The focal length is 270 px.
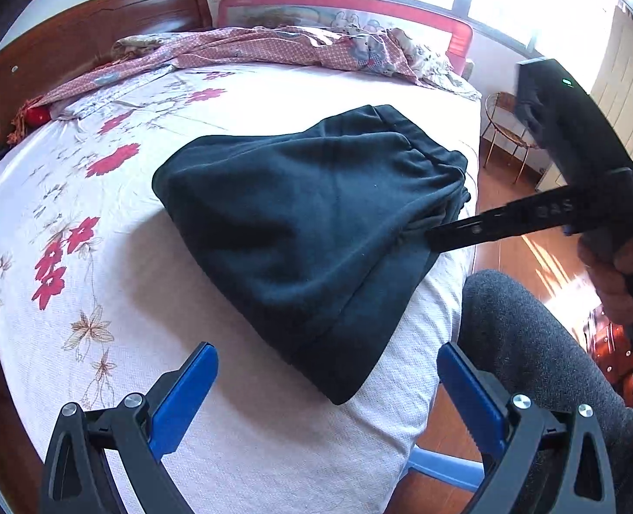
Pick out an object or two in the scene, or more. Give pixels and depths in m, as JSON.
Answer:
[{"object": "folded black pants", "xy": [309, 224], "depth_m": 0.182}]

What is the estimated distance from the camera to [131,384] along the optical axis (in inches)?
5.56

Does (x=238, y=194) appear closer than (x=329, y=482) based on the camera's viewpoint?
No

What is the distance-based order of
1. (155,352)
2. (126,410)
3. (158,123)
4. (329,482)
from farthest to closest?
(158,123)
(155,352)
(329,482)
(126,410)

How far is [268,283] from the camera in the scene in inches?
6.44

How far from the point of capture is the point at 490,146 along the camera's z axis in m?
1.585

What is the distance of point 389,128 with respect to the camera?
0.275 metres

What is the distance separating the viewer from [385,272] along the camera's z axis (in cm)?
18.1

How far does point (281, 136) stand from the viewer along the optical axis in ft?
0.774

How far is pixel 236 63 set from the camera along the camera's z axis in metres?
0.735

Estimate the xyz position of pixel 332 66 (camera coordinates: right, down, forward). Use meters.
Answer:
(0.046, -0.634, 0.719)

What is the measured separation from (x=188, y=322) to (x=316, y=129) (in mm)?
218

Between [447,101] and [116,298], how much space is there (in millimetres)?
964

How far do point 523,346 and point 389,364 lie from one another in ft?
0.474

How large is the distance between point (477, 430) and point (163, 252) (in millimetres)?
254

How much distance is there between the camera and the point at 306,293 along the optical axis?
0.157 meters

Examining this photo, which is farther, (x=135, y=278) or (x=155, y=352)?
(x=135, y=278)

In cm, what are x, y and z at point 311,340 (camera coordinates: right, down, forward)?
(-0.3, 4.9, 15.0)
